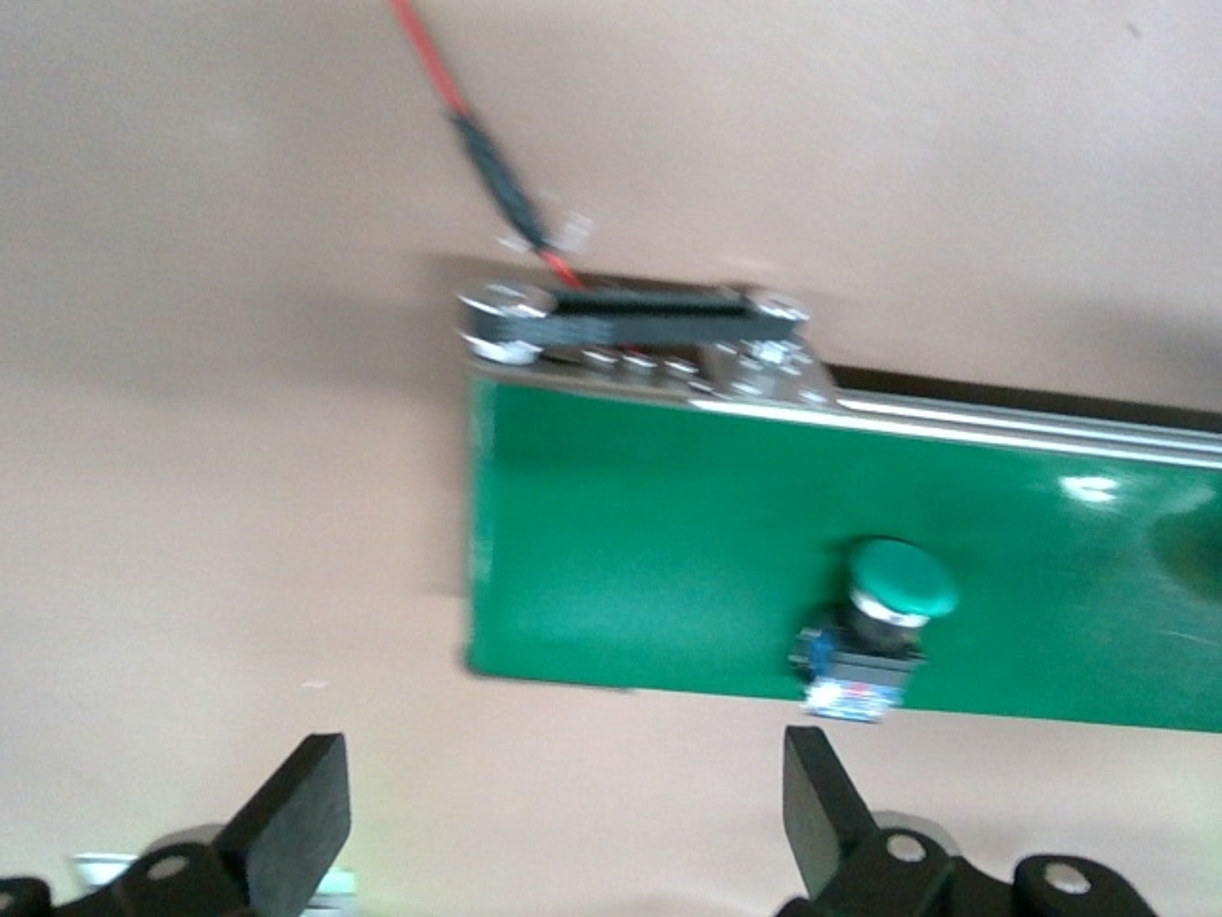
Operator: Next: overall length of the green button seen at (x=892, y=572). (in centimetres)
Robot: 4.4 centimetres.
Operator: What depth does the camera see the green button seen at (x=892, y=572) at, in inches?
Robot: 11.4 inches.
